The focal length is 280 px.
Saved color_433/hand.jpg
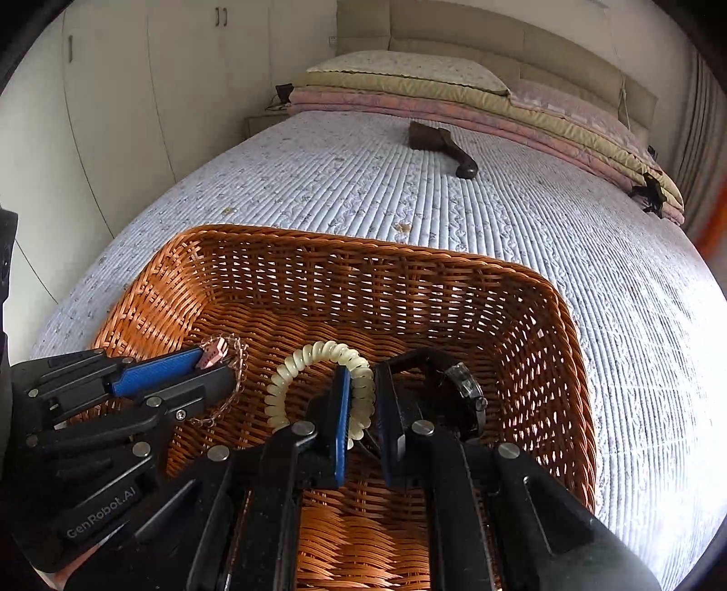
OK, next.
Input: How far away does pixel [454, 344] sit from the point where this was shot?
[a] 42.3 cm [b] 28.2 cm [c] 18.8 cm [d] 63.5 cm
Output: c
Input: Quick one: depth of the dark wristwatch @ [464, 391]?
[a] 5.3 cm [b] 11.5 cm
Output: b
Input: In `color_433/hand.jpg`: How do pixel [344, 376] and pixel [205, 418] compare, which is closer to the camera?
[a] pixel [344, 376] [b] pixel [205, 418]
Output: a
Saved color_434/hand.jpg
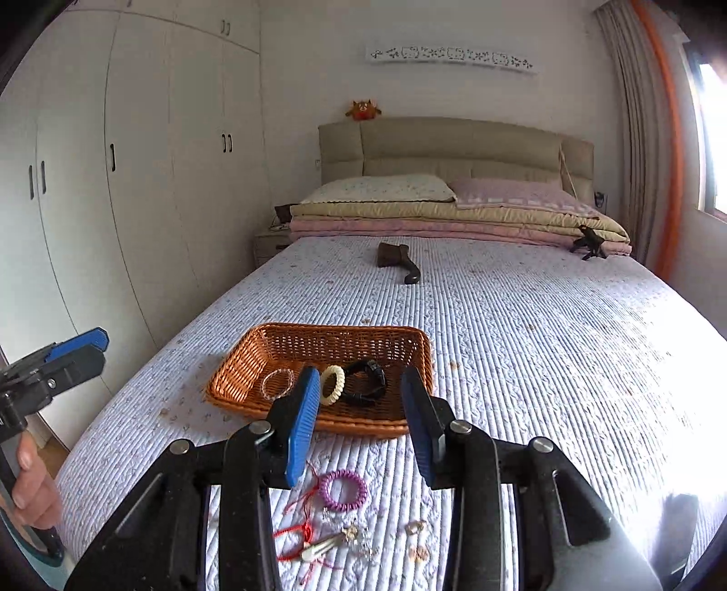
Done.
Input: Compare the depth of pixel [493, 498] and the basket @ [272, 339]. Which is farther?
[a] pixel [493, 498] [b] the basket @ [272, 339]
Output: b
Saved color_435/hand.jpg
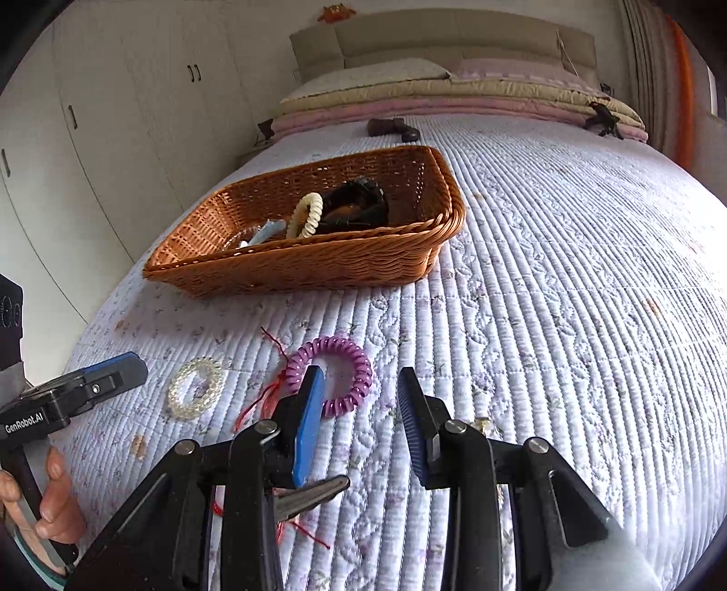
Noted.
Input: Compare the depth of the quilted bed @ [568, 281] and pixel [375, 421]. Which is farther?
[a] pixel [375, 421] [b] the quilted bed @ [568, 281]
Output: b
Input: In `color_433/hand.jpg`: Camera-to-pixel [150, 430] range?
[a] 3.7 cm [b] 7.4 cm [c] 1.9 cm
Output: b
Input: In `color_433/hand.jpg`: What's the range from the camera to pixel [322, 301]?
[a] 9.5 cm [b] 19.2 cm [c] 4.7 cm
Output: b
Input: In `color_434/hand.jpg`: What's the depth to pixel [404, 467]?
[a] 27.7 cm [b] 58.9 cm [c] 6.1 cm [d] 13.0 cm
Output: a
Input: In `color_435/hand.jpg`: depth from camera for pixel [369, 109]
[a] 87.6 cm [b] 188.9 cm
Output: a
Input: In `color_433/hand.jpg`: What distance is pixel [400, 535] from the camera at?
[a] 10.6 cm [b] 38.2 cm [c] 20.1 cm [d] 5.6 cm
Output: a
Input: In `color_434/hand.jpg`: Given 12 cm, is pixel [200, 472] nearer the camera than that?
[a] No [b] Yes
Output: b
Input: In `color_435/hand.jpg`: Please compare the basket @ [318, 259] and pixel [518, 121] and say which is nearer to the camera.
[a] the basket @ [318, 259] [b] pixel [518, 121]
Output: a
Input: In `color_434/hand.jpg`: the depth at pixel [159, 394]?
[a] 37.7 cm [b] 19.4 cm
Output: a
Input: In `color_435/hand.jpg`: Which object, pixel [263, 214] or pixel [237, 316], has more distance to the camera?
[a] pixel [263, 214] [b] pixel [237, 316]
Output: a
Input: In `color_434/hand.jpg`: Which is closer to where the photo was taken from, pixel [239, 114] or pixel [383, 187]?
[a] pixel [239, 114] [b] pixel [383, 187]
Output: b
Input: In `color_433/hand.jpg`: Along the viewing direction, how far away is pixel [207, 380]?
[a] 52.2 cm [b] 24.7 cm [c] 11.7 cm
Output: c
